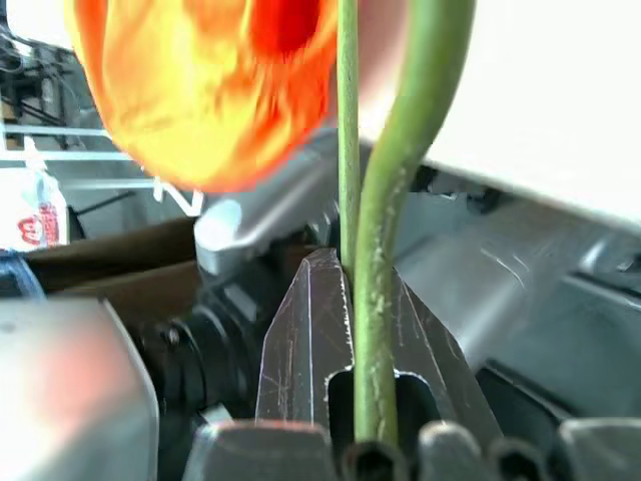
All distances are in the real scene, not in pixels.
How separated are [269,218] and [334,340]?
367 mm

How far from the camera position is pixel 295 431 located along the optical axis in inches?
1.86

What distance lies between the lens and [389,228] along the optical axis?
0.208 ft

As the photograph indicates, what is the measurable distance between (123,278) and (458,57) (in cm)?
85.1

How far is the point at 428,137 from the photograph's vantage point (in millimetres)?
61

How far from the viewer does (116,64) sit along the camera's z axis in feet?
0.846

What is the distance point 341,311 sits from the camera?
66mm

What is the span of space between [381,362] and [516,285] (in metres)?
0.302

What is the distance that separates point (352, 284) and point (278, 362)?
0.064 feet

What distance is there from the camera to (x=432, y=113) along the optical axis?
0.194 feet

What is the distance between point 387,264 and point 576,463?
35 millimetres

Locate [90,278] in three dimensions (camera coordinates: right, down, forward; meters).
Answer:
(-0.476, 0.080, 0.832)

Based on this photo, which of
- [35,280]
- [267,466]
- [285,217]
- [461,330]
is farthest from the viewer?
[35,280]

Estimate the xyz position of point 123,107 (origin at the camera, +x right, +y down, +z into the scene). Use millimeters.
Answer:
(-133, -92, 272)

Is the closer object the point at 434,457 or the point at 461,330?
the point at 434,457

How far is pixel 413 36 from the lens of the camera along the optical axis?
57mm

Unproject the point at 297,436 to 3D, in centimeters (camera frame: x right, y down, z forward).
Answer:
(-0.2, 2.3, 4.7)

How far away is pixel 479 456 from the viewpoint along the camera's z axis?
0.051 metres

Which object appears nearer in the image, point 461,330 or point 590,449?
point 590,449

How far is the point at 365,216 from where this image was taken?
63 millimetres

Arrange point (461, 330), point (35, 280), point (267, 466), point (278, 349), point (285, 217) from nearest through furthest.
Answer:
point (267, 466), point (278, 349), point (461, 330), point (285, 217), point (35, 280)

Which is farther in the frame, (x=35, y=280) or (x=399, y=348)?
(x=35, y=280)
